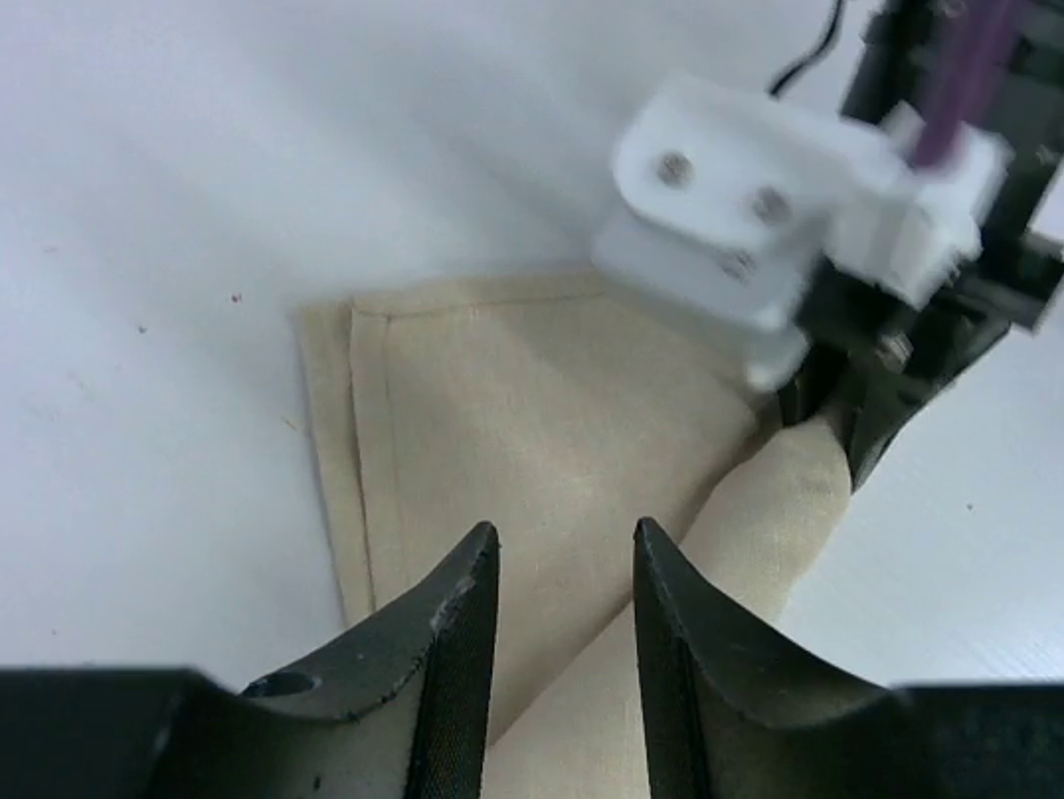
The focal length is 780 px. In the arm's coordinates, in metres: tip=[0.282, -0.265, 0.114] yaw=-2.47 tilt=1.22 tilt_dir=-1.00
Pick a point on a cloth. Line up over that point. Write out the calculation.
Cloth: pixel (521, 402)
Going straight down, the gripper lands at: (471, 601)
Gap right in the picture ≈ 0.014 m
Gap up in the picture ≈ 0.068 m
Picture right, in the arm's axes = (cos(yaw), sin(yaw)) = (cos(-2.47), sin(-2.47)) = (-0.783, -0.622)
Picture up, in the arm's axes = (-sin(yaw), cos(yaw)) = (0.622, -0.783)
Move = gap right × picture right + gap up × picture up = 0.014 × (-0.783, -0.622) + 0.068 × (0.622, -0.783) = (0.031, -0.062) m
New position = tip + move = (0.282, -0.265) + (0.031, -0.062) = (0.313, -0.327) m
Distance to move = √(0.031² + (-0.062)²) = 0.069 m
Already lined up (within 0.02 m)? 0.069 ≥ 0.02, so no
